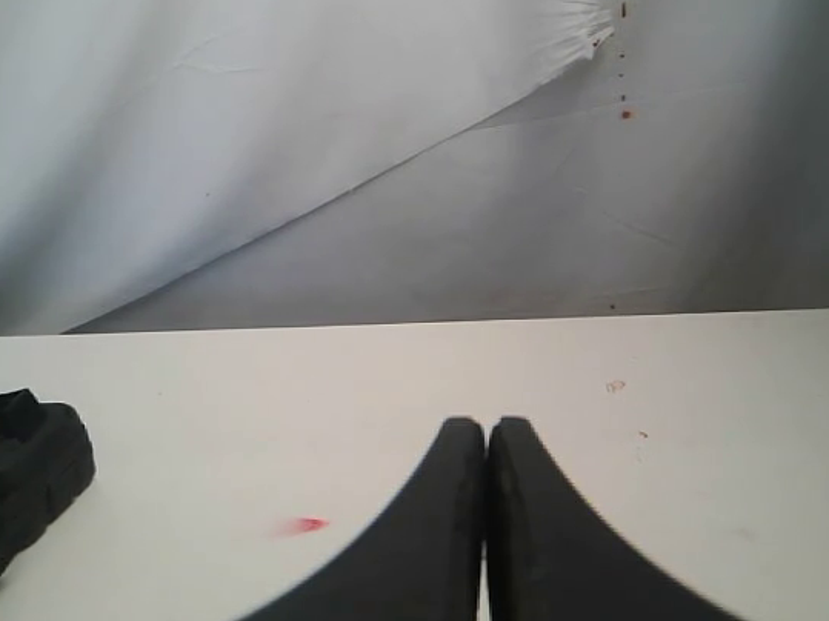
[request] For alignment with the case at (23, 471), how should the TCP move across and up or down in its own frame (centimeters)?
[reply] Move the gripper 25 cm left and 16 cm down.
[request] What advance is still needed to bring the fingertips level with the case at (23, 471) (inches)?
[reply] About 11 in along the axis.
